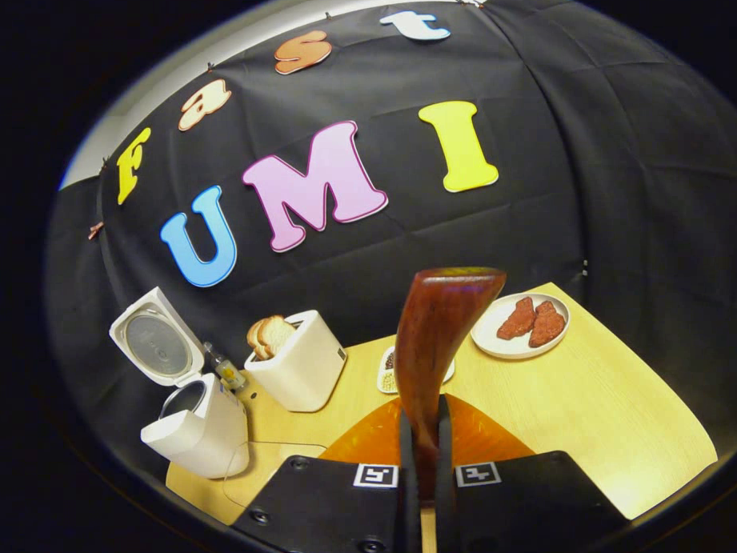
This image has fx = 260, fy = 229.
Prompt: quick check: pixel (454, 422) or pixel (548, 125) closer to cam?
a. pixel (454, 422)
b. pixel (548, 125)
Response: a

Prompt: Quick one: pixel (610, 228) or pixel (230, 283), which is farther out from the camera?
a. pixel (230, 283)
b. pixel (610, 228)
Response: a

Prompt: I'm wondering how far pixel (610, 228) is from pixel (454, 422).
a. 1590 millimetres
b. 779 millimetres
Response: b

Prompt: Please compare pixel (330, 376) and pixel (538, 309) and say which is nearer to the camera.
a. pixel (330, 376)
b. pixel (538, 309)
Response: b

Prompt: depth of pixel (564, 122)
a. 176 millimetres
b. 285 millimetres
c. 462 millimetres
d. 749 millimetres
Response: c

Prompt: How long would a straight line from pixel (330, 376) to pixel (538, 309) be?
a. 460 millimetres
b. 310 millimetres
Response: a

